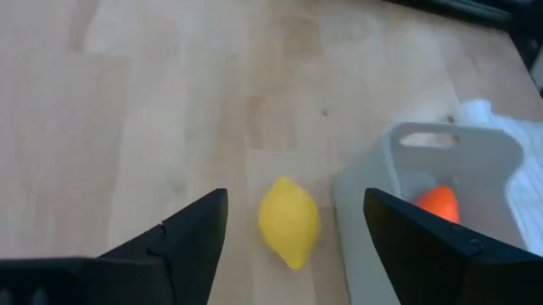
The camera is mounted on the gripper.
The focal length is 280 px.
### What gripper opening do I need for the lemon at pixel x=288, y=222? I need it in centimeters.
4.8 cm

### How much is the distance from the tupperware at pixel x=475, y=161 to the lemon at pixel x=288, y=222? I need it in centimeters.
18.2 cm

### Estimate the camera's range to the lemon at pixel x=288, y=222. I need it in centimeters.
17.7 cm

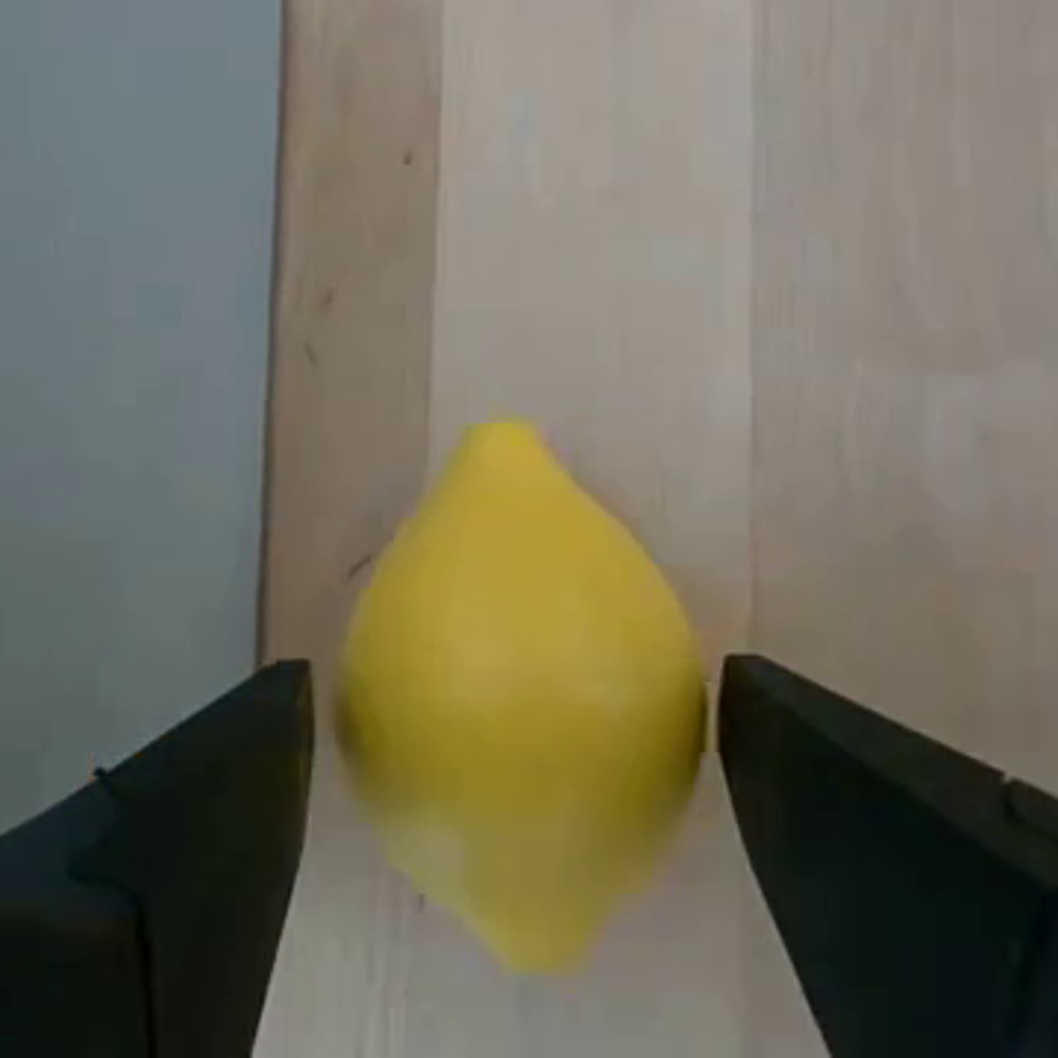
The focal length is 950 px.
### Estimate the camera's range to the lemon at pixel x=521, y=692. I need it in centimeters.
9.6 cm

